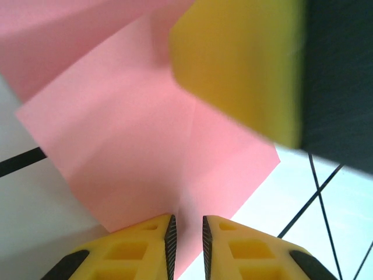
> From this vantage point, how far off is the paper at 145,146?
It's roughly 90 mm from the lens.
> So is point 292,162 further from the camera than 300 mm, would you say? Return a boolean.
False
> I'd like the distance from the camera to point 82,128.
It's 77 mm away.
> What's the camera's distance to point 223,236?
I'd say 71 mm.
